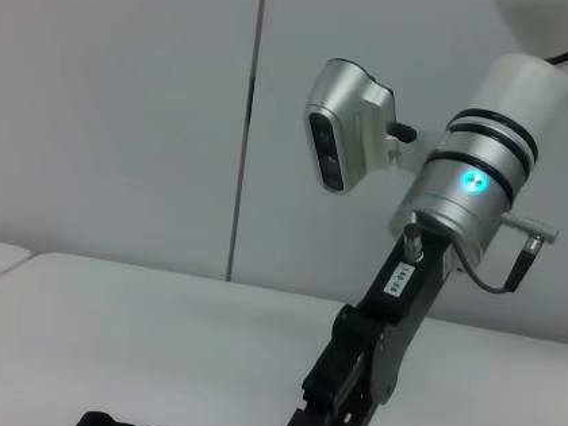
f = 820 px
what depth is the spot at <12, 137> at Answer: The depth is 0.841 m.
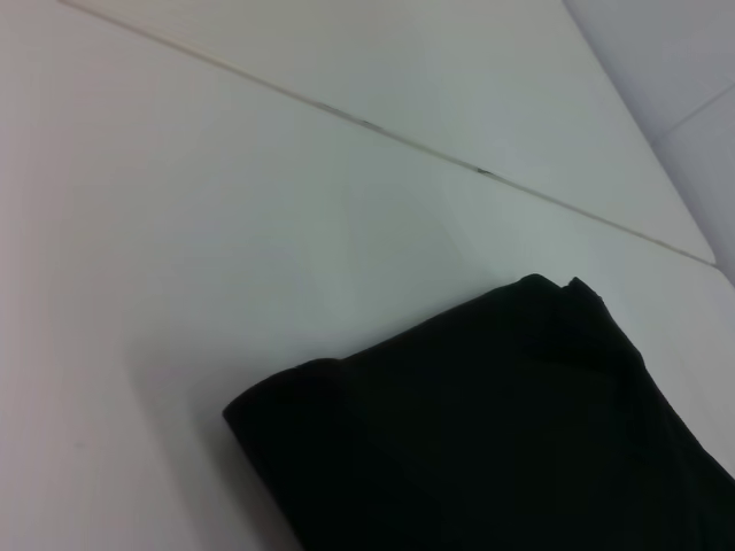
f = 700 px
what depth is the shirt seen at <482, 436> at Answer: The depth is 0.283 m.
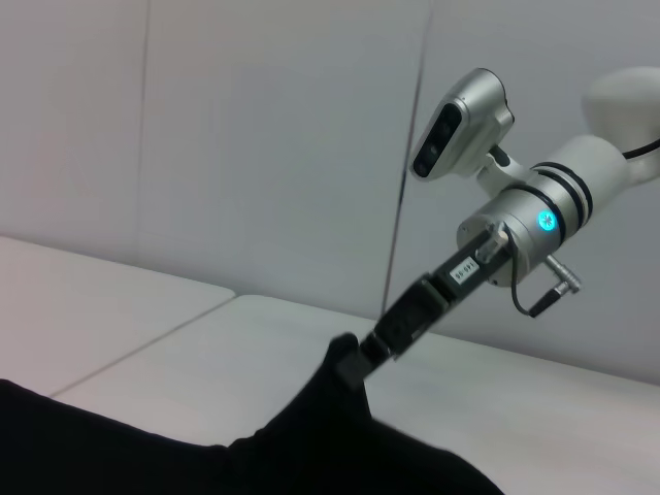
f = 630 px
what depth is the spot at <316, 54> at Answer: The depth is 0.810 m.
